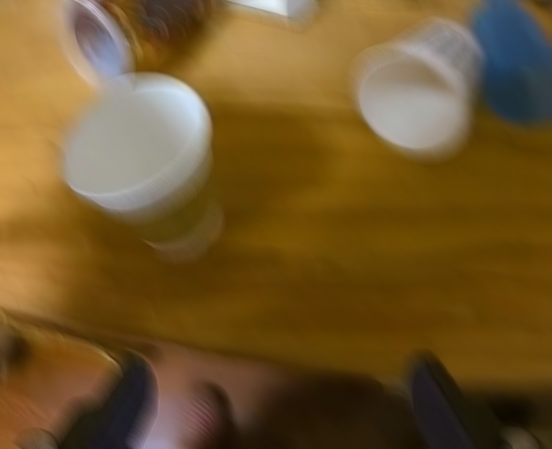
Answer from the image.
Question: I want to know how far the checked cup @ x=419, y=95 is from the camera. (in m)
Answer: around 0.220 meters

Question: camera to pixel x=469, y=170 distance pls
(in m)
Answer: around 0.245 meters

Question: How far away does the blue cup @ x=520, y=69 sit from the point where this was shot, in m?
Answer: around 0.216 meters

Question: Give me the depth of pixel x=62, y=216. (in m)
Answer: around 0.252 meters

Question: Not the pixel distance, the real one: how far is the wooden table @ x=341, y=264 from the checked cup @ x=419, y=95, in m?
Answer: around 0.111 meters

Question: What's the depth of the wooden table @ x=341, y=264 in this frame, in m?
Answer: around 0.222 meters

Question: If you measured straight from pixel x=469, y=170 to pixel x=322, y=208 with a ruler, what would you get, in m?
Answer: around 0.105 meters

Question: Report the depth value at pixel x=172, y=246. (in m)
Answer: around 0.221 meters

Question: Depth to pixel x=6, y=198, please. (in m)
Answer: around 0.264 meters

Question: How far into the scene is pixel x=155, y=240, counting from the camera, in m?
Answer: around 0.210 meters

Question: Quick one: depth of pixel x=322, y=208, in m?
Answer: around 0.239 meters

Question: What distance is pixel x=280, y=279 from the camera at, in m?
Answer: around 0.221 meters

